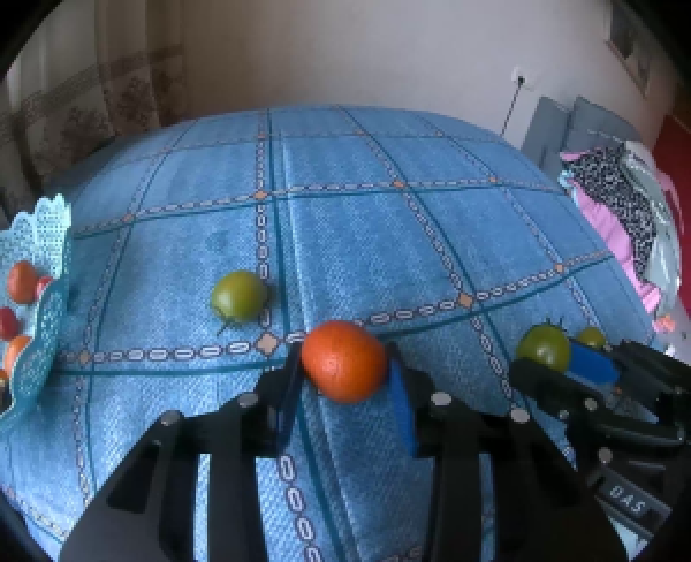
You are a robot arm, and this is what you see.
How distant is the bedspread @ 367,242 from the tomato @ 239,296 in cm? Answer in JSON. {"value_cm": 9.8}
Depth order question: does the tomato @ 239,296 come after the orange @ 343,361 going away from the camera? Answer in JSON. {"value": true}
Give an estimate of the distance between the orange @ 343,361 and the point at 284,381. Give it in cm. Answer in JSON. {"value_cm": 2.3}
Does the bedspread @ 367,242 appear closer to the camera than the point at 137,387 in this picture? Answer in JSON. {"value": false}
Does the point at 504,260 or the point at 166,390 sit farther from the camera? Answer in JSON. {"value": "point at 504,260"}
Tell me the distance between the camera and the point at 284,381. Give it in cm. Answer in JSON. {"value_cm": 9.2}
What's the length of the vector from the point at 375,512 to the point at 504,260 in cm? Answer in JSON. {"value_cm": 19.8}
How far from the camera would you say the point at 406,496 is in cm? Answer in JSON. {"value_cm": 9.2}
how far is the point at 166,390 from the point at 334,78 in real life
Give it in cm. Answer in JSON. {"value_cm": 110.7}
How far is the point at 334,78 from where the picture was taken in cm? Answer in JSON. {"value_cm": 81.0}
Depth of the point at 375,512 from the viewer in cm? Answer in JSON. {"value_cm": 8.7}
